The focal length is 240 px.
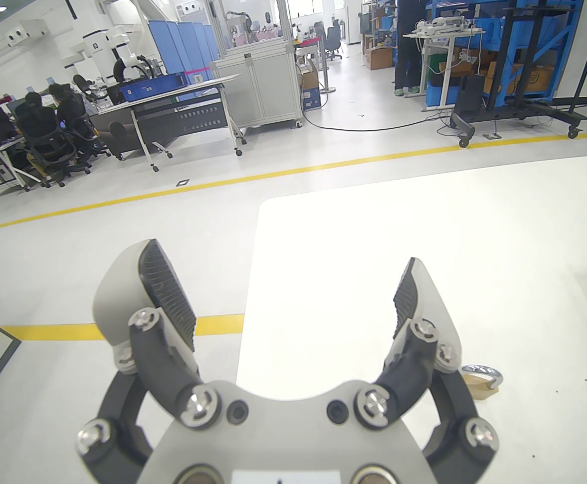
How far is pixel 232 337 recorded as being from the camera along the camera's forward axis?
110.7 cm

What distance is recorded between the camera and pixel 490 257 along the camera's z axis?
0.327 meters

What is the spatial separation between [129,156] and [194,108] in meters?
1.535

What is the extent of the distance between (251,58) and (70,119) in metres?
2.931

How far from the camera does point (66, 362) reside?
114.9cm

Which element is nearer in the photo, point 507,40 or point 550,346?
point 550,346

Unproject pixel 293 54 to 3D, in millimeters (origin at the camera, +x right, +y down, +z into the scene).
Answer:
(-7, -2066, 2598)

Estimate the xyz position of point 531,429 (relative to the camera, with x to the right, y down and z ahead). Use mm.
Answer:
(218, 172, 188)

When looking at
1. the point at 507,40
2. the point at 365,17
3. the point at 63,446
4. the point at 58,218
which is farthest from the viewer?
the point at 365,17

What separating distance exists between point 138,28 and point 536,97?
21.852 ft

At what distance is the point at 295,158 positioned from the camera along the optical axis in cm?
239.2

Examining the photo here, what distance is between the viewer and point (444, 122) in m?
2.337

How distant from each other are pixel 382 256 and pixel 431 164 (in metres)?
1.886

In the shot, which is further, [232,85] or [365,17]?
[365,17]

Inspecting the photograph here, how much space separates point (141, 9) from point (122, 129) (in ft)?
11.573

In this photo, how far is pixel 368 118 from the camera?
9.250 feet

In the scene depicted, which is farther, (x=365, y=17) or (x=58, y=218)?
(x=365, y=17)

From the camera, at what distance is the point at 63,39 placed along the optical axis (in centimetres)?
399.1

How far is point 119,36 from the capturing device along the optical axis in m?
2.984

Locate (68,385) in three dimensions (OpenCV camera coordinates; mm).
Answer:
(-1094, 696, 1053)

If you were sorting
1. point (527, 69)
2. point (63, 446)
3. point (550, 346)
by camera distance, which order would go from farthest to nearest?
1. point (527, 69)
2. point (63, 446)
3. point (550, 346)

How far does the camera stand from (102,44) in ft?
9.875

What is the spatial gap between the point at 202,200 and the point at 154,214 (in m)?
0.443
